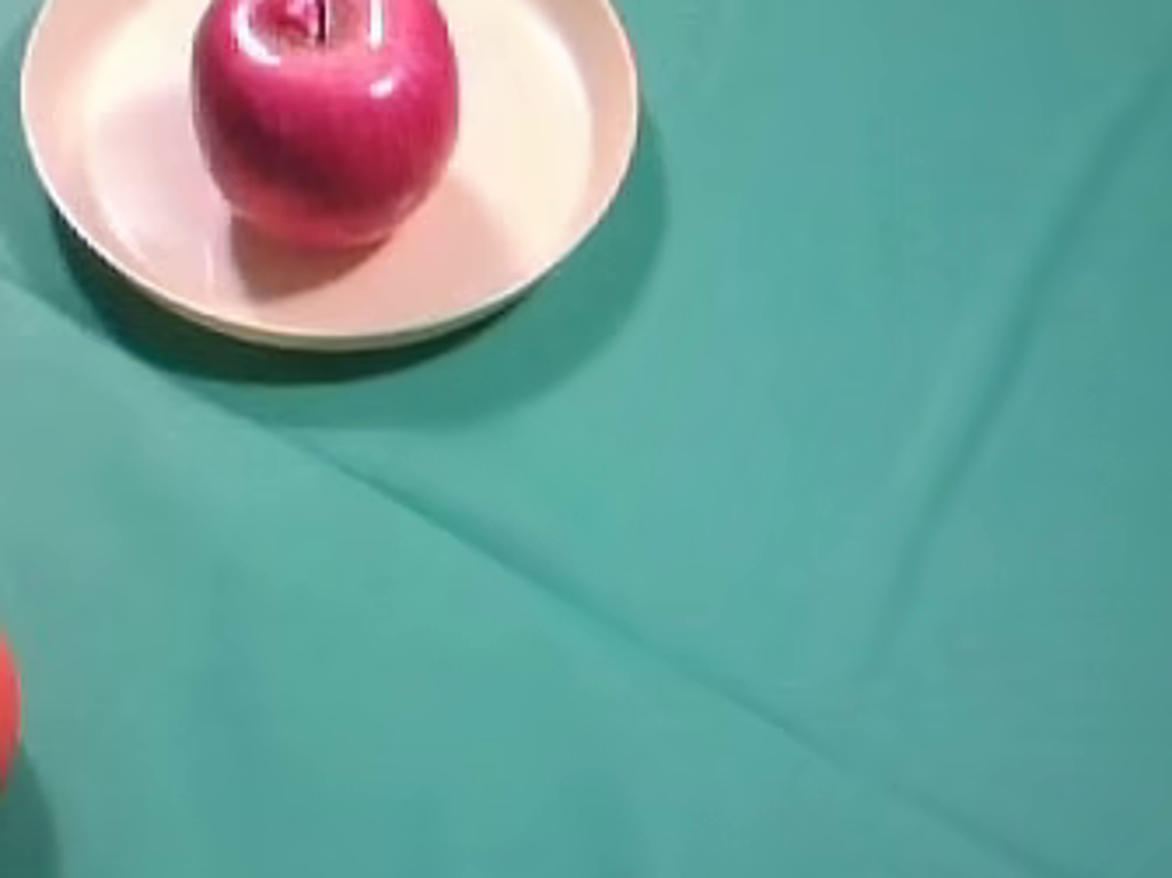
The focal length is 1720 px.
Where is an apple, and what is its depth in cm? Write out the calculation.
Position in the image: (327, 89)
Edges: (194, 96), (456, 96)
Span in pixels = 456 - 194 = 262 px
Physical span ≈ 7.1 cm
Distance = focal length * physical span / span in pixels = 1720 * 7.1 / 262 = 46.6 cm
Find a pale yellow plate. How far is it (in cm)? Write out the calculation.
Position in the image: (551, 82)
Edges: (22, 118), (638, 118)
Span in pixels = 638 - 22 = 616 px
Physical span ≈ 18.4 cm
Distance = focal length * physical span / span in pixels = 1720 * 18.4 / 616 = 51.4 cm
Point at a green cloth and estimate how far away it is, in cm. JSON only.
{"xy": [869, 694], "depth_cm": 46.3}
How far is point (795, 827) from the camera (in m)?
0.446
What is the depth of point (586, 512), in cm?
48.3
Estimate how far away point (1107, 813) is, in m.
0.451
